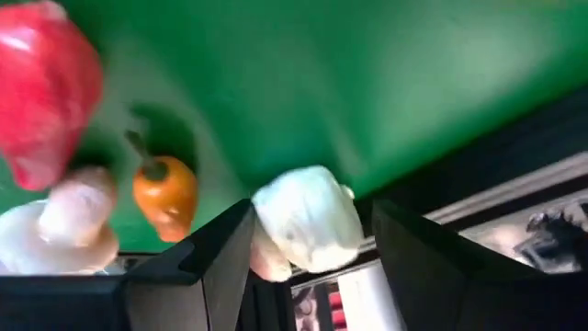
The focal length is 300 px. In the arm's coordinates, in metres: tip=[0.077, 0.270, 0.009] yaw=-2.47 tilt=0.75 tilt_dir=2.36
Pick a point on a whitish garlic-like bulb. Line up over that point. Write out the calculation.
Whitish garlic-like bulb: at (308, 218)
Going straight down, the gripper lands at: (321, 215)
Gap right in the picture ≈ -0.007 m
Gap up in the picture ≈ 0.016 m
Picture right, in the arm's axes = (cos(yaw), sin(yaw)) = (cos(-2.47), sin(-2.47)) = (-0.783, -0.622)
Picture up, in the arm's axes = (-sin(yaw), cos(yaw)) = (0.622, -0.783)
Move = gap right · picture right + gap up · picture up = -0.007 · (-0.783, -0.622) + 0.016 · (0.622, -0.783) = (0.015, -0.008) m
New position = tip + move = (0.077, 0.270) + (0.015, -0.008) = (0.092, 0.262) m
Distance to move = √(0.015² + (-0.008)²) = 0.017 m
Lined up before the move (within 0.02 m)? 0.017 < 0.02, so yes
